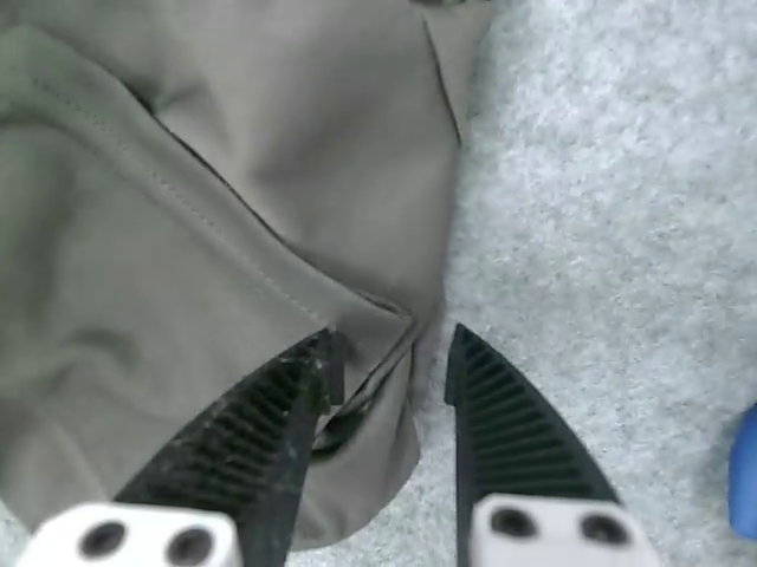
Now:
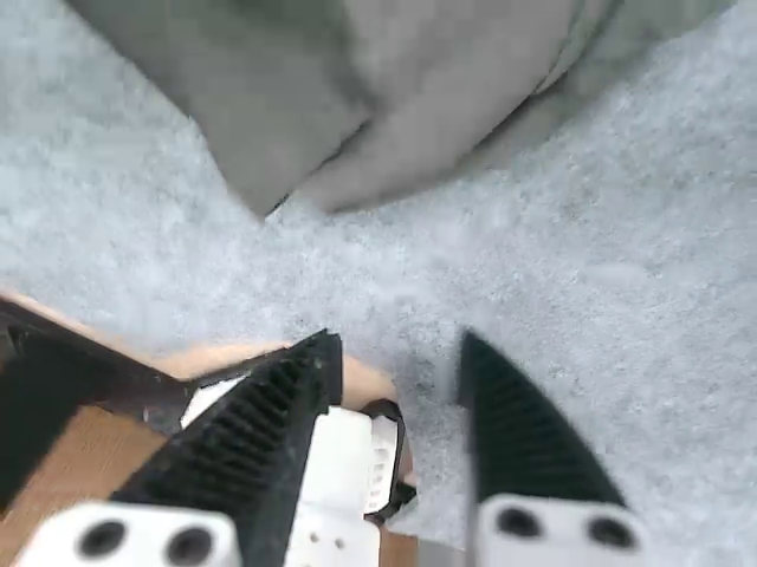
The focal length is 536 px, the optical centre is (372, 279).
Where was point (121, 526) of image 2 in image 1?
on the gripper
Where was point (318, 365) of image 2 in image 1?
on the gripper
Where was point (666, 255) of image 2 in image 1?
hidden
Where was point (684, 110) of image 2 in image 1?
hidden
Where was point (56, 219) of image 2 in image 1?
out of view
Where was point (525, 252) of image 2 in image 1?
[426, 534]
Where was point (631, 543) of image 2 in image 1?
on the gripper
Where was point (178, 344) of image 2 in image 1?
out of view
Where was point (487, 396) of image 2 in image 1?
on the gripper
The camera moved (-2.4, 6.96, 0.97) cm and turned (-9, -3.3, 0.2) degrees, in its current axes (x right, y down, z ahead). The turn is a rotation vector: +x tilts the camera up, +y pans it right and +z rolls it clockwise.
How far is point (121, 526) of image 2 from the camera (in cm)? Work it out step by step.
In image 1: it moves with the camera, so can't triangulate
Depth: about 7.3 cm
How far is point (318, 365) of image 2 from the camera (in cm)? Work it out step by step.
In image 1: it moves with the camera, so can't triangulate
Depth: about 12.1 cm
